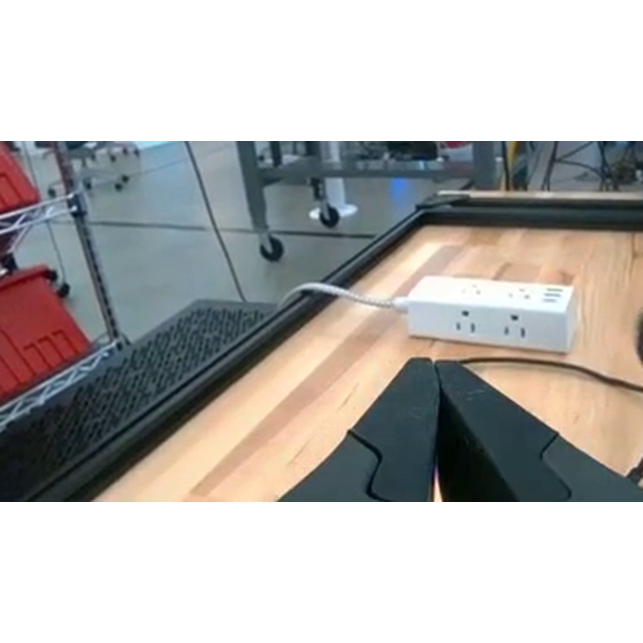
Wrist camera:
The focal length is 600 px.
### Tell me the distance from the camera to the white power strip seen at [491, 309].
The white power strip seen at [491, 309] lies at roughly 17.9 inches from the camera.

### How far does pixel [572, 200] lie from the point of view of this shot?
From where the picture was taken, pixel [572, 200] is about 29.1 inches away.

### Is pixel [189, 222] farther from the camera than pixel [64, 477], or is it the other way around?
In terms of distance to the camera, between pixel [189, 222] and pixel [64, 477] the larger belongs to pixel [189, 222].

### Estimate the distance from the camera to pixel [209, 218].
The distance between the lens and pixel [209, 218] is 136.1 inches.

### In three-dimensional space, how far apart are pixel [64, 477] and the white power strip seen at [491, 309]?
Between pixel [64, 477] and the white power strip seen at [491, 309], the distance is 12.3 inches.

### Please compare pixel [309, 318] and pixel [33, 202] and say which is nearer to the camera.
Between pixel [309, 318] and pixel [33, 202], the one closer to the camera is pixel [309, 318].

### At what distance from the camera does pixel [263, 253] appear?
Relative to the camera, pixel [263, 253] sits at a depth of 112.9 inches.

